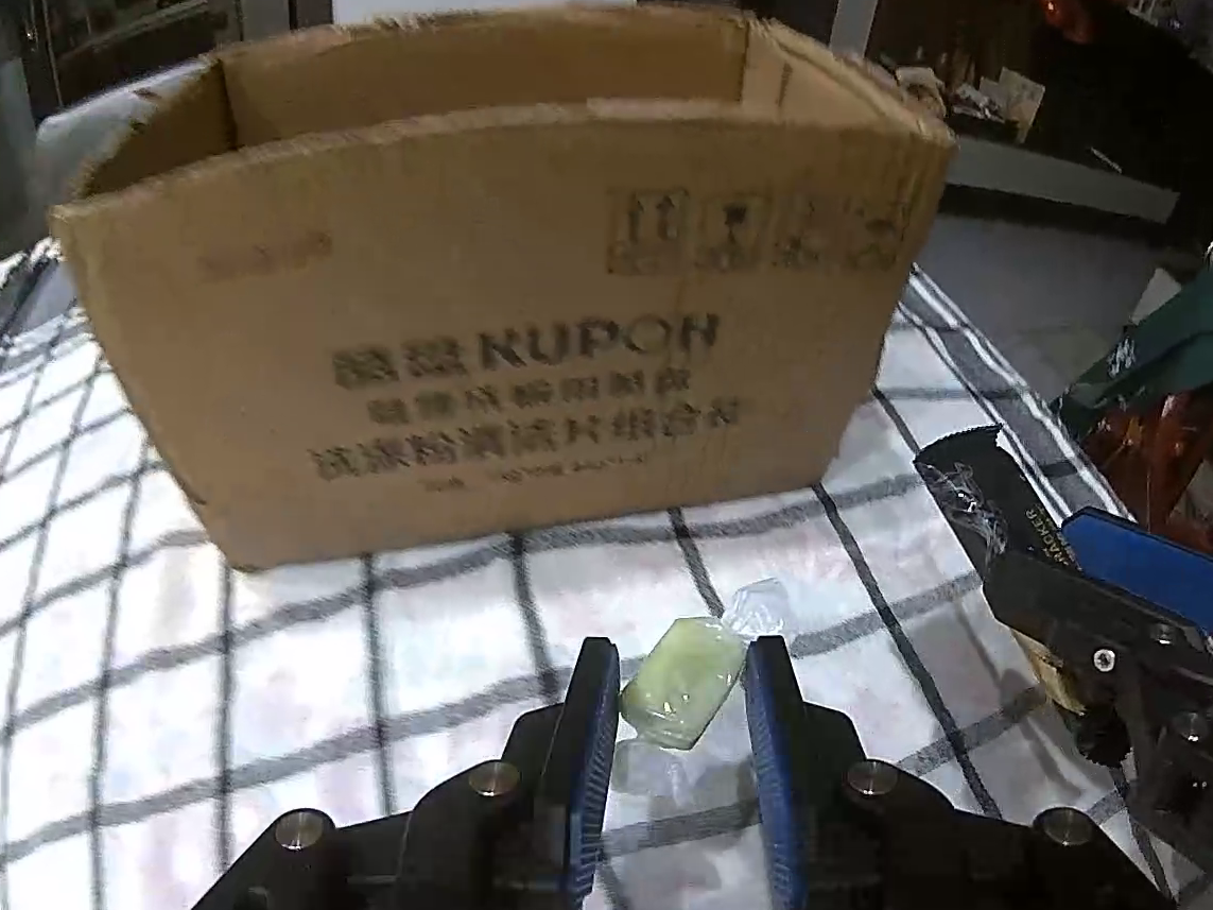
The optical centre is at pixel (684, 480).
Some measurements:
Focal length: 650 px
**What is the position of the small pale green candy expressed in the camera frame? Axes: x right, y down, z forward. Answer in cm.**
(0.2, 3.3, 12.1)

